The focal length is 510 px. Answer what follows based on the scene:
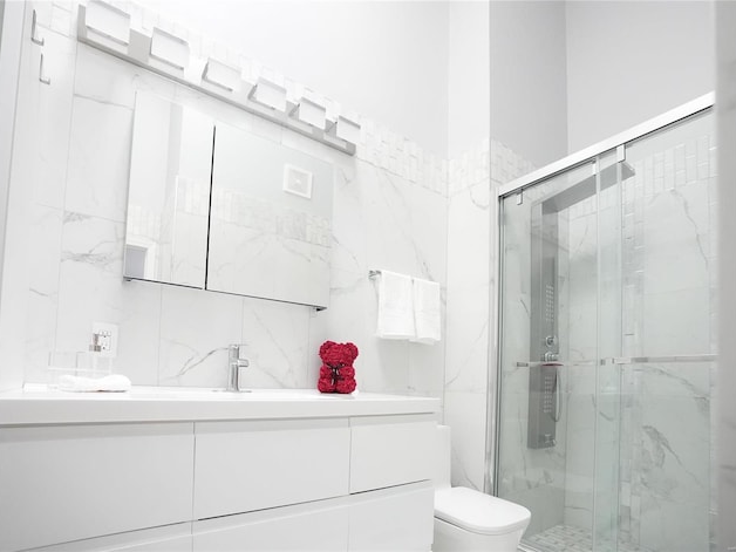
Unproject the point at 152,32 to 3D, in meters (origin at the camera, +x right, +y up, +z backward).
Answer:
(-0.73, 0.83, -1.74)

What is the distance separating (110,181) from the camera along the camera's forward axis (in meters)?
1.68

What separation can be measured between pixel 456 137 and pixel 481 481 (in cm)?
179

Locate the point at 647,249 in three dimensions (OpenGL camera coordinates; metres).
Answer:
(1.04, 0.10, -1.90)

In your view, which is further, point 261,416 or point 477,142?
point 477,142

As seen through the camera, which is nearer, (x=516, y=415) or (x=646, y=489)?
(x=646, y=489)

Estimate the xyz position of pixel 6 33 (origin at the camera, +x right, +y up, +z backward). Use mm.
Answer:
(-764, 513, -1081)

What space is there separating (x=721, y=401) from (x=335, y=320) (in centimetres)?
199

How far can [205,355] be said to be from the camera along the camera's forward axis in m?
1.82

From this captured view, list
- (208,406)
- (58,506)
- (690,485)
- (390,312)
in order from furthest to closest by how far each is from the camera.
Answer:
(390,312)
(690,485)
(208,406)
(58,506)

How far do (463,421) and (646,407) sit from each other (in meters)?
0.91

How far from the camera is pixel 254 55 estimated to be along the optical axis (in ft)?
6.90

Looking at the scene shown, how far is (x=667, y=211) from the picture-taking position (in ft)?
6.11

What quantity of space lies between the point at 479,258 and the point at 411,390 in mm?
744

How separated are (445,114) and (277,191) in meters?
1.29

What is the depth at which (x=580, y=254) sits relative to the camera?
2156 mm

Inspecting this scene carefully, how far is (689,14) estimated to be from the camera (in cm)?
277

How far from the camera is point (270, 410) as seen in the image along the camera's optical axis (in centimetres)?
139

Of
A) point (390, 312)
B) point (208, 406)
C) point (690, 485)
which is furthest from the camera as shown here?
point (390, 312)

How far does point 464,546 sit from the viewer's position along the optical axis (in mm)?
1833

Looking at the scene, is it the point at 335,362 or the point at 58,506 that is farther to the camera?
the point at 335,362

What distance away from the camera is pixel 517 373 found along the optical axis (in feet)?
7.86

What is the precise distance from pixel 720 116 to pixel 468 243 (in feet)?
7.90
